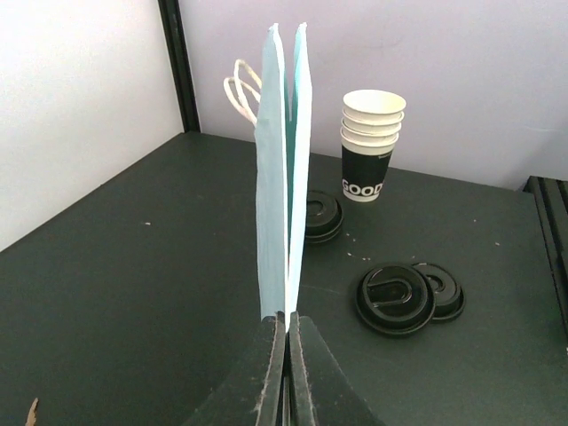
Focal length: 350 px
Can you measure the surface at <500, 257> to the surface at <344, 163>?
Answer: 25.7 cm.
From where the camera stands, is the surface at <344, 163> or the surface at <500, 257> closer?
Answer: The surface at <500, 257>.
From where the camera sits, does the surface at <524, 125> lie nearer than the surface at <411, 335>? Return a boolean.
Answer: False
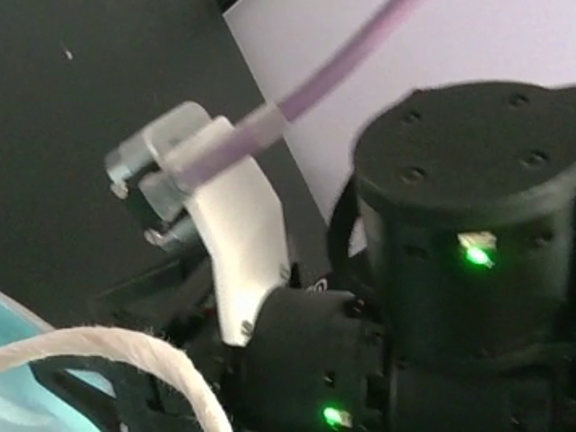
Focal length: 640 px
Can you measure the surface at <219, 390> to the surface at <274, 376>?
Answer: 2.0 cm.
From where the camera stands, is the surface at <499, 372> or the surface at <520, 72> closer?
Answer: The surface at <499, 372>.
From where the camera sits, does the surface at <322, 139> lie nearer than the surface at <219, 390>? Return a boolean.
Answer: False
